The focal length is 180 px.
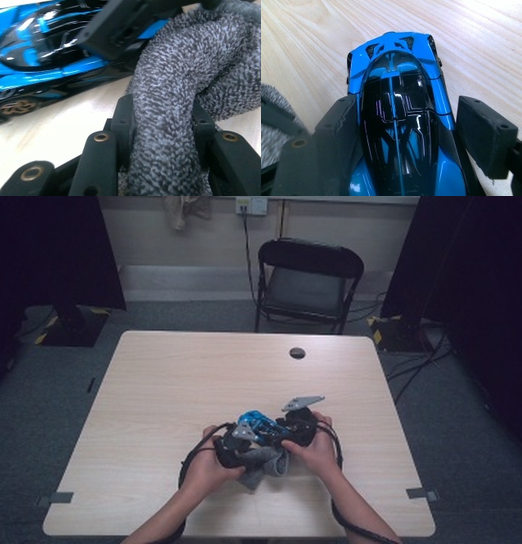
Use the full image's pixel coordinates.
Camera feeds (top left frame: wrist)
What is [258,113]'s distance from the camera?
0.131 meters

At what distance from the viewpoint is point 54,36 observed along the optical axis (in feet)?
0.340

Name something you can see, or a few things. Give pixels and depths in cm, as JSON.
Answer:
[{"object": "bunched grey cloth", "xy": [211, 69], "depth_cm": 8.1}]

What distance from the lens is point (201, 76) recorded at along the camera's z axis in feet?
0.265

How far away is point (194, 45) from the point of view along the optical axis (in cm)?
7.6

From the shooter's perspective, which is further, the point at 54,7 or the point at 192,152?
the point at 54,7

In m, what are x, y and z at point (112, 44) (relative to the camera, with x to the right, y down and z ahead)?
(-0.009, -0.027, 0.092)

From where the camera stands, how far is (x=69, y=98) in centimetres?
12.5

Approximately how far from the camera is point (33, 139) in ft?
0.369

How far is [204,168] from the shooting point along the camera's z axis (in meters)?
0.071

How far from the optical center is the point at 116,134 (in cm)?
7.1

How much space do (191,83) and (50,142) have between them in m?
0.091

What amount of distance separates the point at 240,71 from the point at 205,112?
0.082 feet

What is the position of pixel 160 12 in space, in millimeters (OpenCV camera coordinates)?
(14, -41, 84)

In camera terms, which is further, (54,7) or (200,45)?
(54,7)

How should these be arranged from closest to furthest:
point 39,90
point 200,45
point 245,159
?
1. point 245,159
2. point 200,45
3. point 39,90

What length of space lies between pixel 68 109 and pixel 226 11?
0.107m
